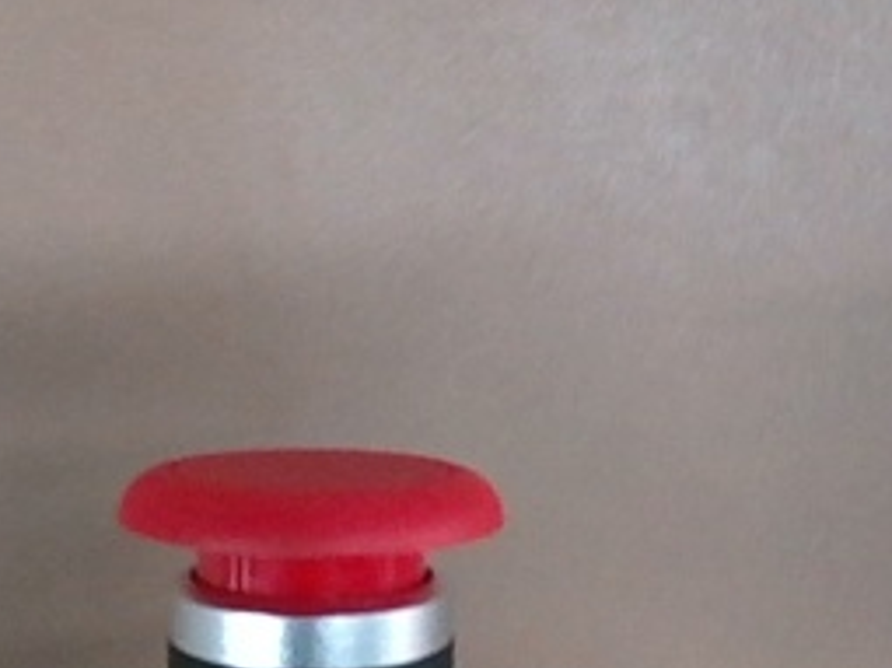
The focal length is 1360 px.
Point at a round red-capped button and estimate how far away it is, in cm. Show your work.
Location: (302, 529)
Edge pixels: (138, 531), (491, 531)
Size in pixels = 491 − 138 = 353 px
True size ≈ 3.5 cm
Distance from the camera = focal length × true size ÷ size in pixels = 1360 × 3.5 ÷ 353 = 13.5 cm
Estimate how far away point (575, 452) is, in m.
0.286
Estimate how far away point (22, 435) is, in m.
0.284
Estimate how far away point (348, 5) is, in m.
0.270
